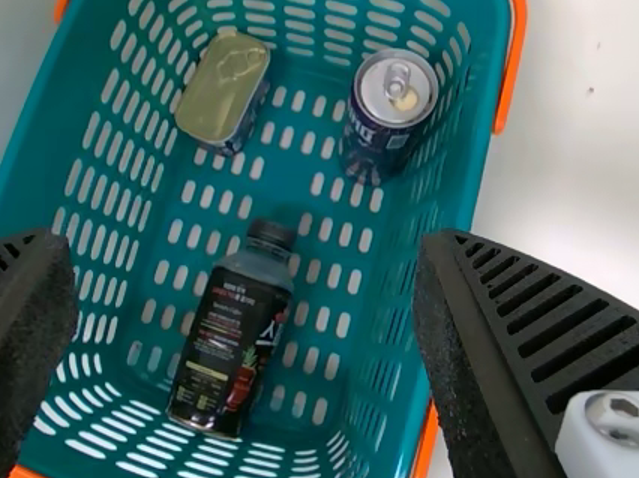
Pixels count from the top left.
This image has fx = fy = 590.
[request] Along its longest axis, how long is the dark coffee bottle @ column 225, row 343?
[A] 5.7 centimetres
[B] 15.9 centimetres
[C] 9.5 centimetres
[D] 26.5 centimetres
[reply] [B]
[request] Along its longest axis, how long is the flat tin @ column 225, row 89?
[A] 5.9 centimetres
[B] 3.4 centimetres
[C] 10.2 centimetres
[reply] [C]
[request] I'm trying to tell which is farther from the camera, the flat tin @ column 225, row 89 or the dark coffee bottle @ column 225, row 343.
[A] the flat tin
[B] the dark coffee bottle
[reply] [A]
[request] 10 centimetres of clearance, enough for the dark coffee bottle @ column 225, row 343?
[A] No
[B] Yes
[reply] [B]
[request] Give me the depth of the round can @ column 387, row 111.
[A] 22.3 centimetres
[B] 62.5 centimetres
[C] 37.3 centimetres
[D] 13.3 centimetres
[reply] [C]
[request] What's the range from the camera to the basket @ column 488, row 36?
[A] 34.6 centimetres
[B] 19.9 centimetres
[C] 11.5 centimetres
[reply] [A]
